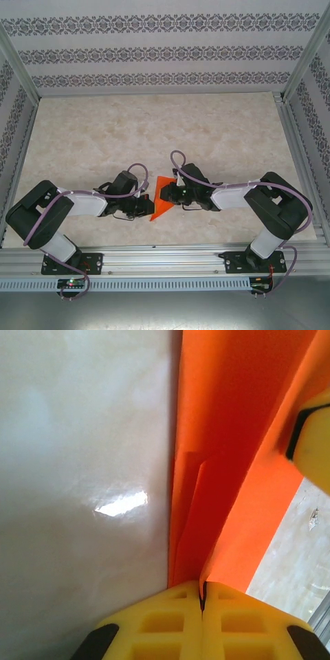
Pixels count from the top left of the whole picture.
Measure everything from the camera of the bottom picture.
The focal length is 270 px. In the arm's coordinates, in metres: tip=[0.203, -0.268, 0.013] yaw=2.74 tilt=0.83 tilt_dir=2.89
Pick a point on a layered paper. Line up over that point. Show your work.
Layered paper: pixel (225, 447)
Going straight down, the gripper lands at: (196, 592)
Gap right in the picture ≈ 0.004 m
Gap up in the picture ≈ 0.052 m
Picture right, in the arm's axes = (cos(yaw), sin(yaw)) = (cos(2.74), sin(2.74)) = (-0.920, 0.391)
Picture up, in the arm's axes = (-sin(yaw), cos(yaw)) = (-0.391, -0.920)
Move = gap right * picture right + gap up * picture up = 0.004 * (-0.920, 0.391) + 0.052 * (-0.391, -0.920) = (-0.024, -0.046) m
New position = tip + move = (0.203, -0.268) + (-0.024, -0.046) = (0.179, -0.314) m
Length of the move = sqrt((-0.024)^2 + (-0.046)^2) = 0.052 m
Lined up to begin with (within 0.02 m)? 0.052 >= 0.02, so no
